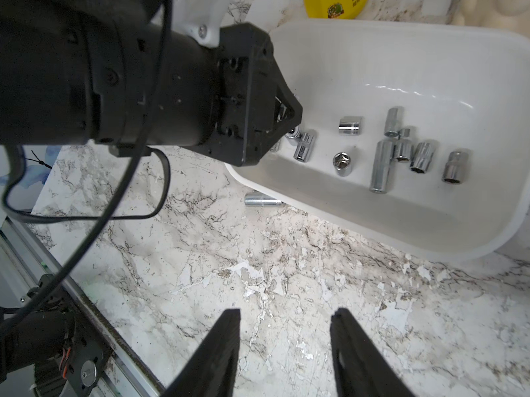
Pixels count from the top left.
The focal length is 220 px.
Q: For alignment with the small chrome steel socket at [453, 177], is a rightward move of the end effector required? Reply YES or NO.
A: YES
Q: Tell me how far into the scene the small chrome steel socket at [453, 177] sits, measured from the camera. Report lengths in millimetres. Digits only.
A: 197
Q: To line the tool tip up with the small chrome steel socket at [453, 177], do you move up or down in the image?
A: up
